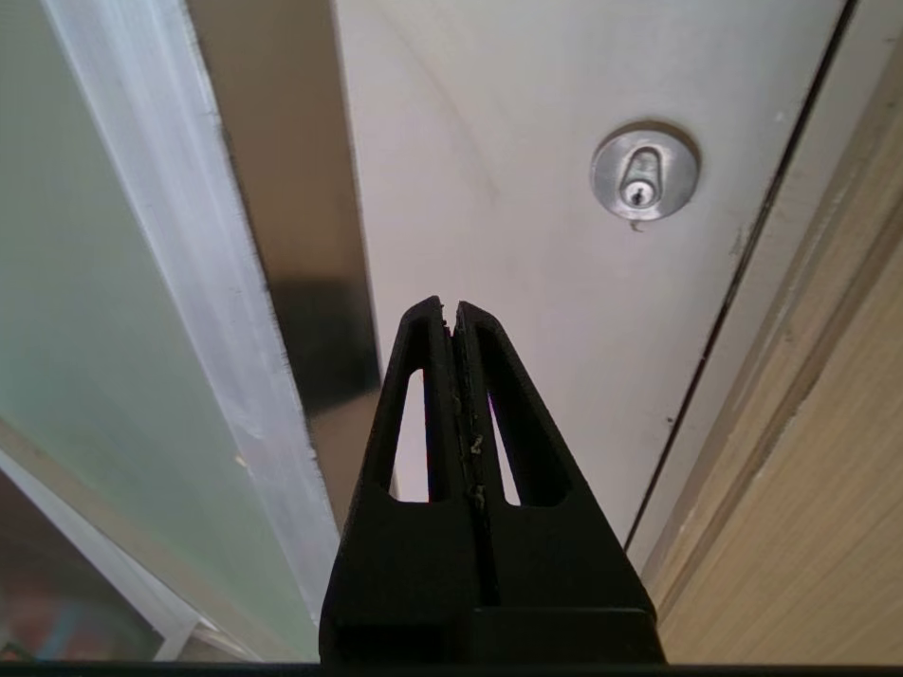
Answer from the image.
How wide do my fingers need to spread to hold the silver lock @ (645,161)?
1.9in
